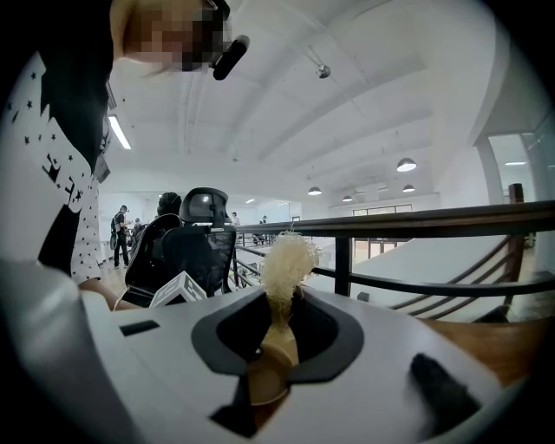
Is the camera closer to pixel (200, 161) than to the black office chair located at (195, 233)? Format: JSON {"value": false}
